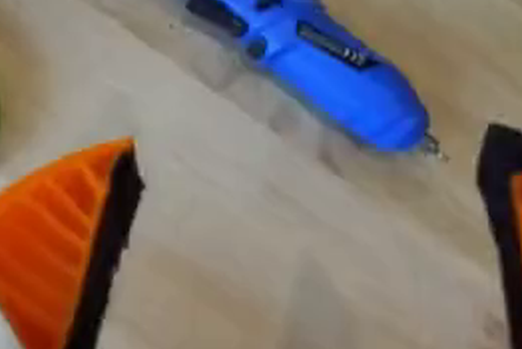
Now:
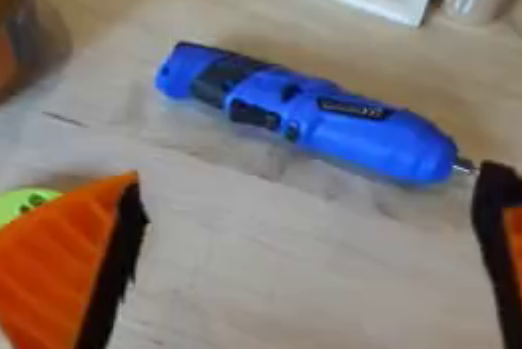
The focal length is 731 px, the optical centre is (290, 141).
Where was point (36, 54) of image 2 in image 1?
out of view
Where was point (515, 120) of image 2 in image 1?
[487, 98]
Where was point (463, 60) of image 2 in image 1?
[457, 11]
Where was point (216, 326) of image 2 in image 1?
hidden
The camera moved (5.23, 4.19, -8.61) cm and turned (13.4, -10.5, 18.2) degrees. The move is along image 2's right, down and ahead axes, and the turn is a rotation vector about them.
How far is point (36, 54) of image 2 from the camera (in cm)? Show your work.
Same point in image 1: out of view, so can't triangulate
Depth ~ 51.9 cm
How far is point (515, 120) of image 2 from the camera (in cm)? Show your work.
Same point in image 1: (487, 98)
Lens distortion: small
Corrected for the turn = (487, 98) rotated by (-13.4, 10.5, -18.2) degrees = (641, 184)
Disparity in x = 641 - 515 = 126 px
Pixels from centre = 641 - 290 = 351 px
Depth = (focal length * move right - pixels from centre * move ahead) / disparity = (731 * 5.23 - 351 * (-8.61)) / 126 = (3823.13 - (-3022.11)) / 126 = 6845.24 / 126 = 54.3 cm
